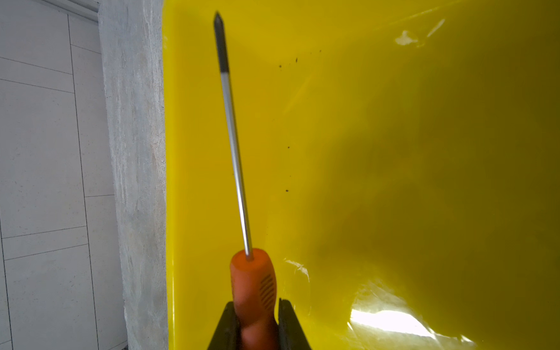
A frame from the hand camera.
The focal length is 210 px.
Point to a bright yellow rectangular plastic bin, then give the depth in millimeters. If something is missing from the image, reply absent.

(395, 151), 105 mm

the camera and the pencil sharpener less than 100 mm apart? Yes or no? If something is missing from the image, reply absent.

absent

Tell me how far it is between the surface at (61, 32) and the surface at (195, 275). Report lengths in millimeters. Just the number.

630

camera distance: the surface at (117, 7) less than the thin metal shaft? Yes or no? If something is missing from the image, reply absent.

No

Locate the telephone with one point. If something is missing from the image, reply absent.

absent

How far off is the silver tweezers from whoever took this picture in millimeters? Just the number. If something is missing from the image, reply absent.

absent

